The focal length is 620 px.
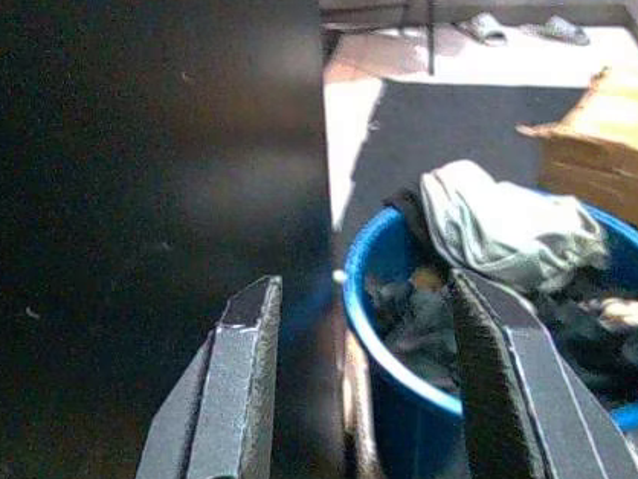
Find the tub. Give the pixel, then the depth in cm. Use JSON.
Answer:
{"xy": [399, 369], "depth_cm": 49.9}

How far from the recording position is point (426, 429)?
1.712 feet

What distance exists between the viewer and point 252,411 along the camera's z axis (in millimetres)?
77

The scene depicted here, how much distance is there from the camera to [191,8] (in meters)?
0.209

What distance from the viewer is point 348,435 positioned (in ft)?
2.525

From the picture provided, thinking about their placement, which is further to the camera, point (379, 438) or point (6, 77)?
point (379, 438)

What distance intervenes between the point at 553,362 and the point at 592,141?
1303 millimetres

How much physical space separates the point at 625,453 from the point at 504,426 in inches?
0.56

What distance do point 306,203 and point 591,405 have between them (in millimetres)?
356

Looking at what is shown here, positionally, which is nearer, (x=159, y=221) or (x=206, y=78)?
(x=159, y=221)

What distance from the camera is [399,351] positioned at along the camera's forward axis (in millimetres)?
604

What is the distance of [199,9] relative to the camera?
21.5 cm

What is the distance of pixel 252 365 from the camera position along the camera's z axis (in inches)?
3.23

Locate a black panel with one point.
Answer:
(54, 189)

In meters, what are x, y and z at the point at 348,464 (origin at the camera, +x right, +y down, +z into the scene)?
(0.035, 0.272, 0.763)

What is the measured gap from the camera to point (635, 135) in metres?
1.248

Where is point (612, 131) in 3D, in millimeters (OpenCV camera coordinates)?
(587, -216, 1267)

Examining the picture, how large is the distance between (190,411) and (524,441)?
0.040 meters

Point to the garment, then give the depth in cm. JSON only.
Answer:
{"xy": [504, 226], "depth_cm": 60.7}

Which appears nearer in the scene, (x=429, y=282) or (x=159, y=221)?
(x=159, y=221)
